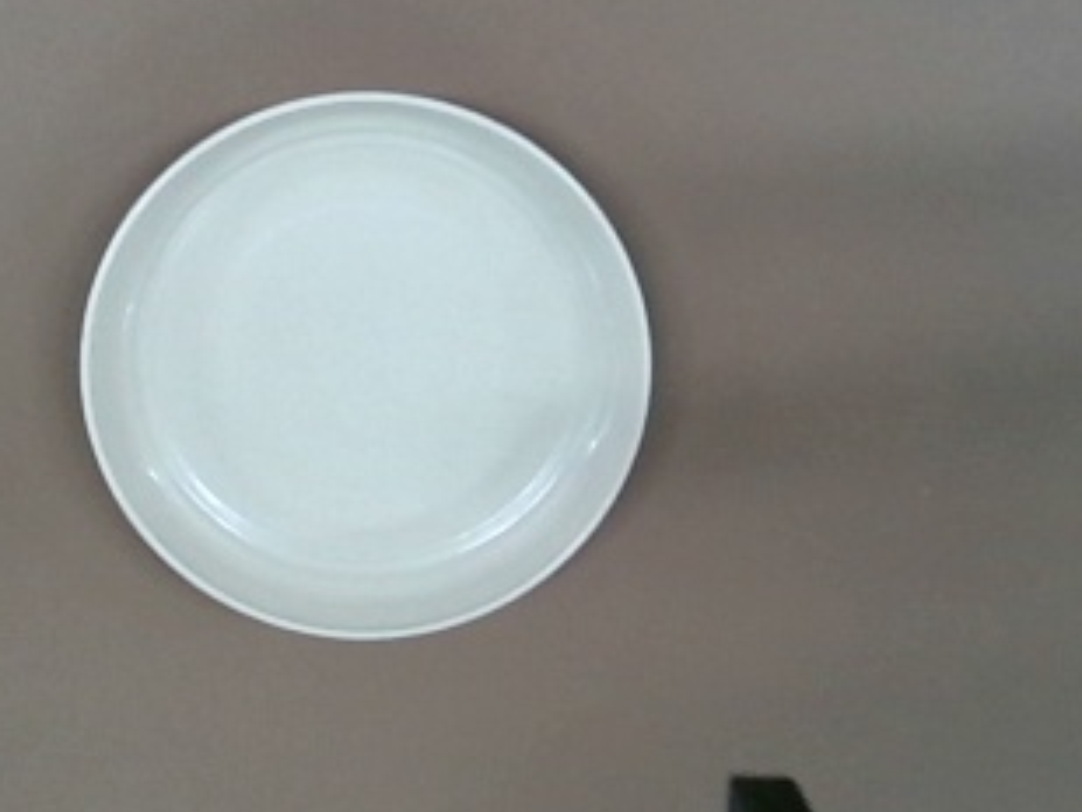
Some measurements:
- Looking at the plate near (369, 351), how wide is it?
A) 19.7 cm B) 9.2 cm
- A
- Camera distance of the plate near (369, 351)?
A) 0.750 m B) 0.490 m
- B
